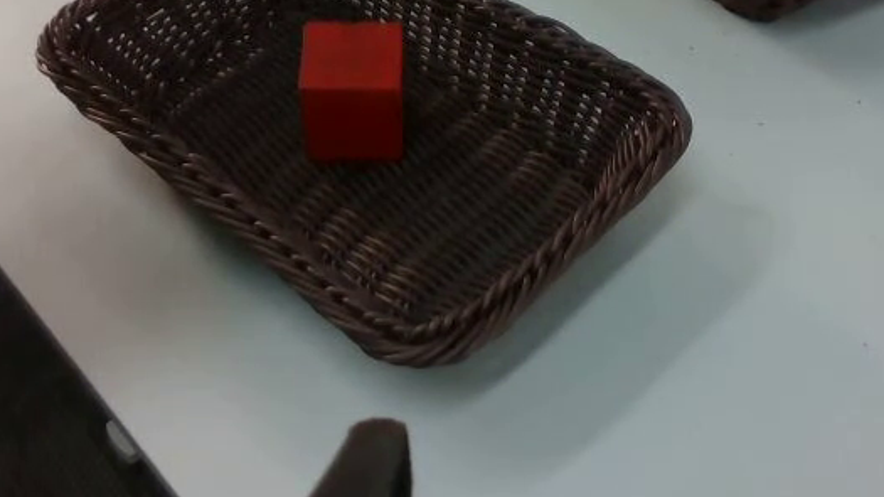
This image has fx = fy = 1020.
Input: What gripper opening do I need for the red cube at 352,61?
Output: approx. 4.7 cm
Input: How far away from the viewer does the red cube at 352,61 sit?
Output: approx. 49.1 cm
